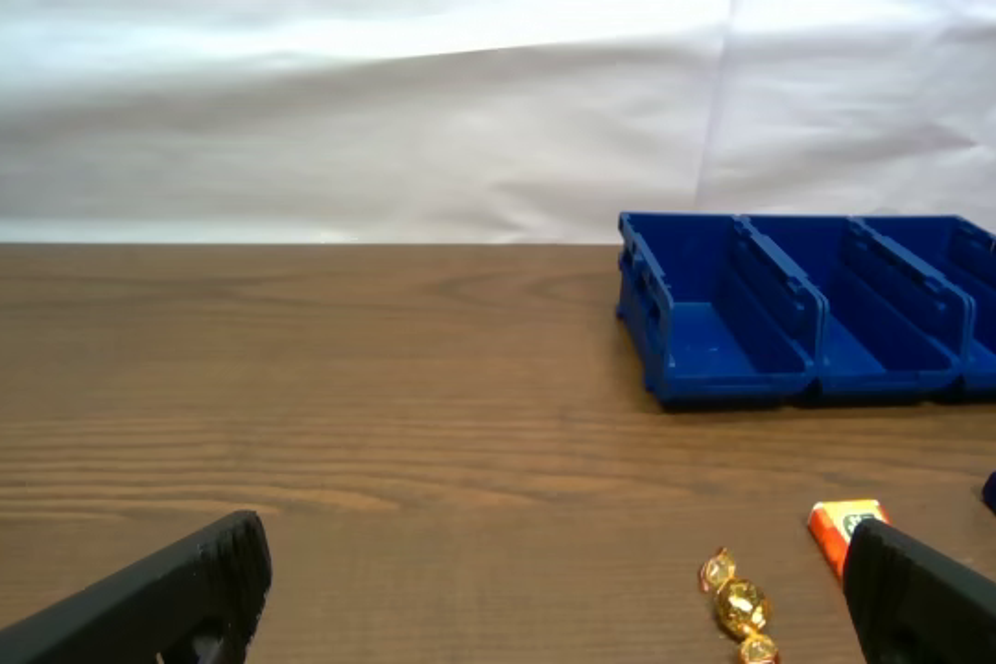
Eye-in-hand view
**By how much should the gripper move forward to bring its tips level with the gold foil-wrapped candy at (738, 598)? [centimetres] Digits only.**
12.1

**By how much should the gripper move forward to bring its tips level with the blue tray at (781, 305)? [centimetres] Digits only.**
31.0

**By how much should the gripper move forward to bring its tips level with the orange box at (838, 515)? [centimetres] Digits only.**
16.8

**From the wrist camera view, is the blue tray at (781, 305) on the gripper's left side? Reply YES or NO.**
NO

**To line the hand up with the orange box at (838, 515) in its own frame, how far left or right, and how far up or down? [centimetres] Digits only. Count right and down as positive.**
(13.9, 14.4)

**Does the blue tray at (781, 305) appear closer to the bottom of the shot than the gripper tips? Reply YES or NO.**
NO

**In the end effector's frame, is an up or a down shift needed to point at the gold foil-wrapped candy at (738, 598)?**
down

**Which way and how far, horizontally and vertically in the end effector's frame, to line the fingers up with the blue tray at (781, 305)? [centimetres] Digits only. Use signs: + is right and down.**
(14.1, 9.0)

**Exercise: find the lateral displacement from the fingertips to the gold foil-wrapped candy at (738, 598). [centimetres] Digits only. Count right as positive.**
8.0

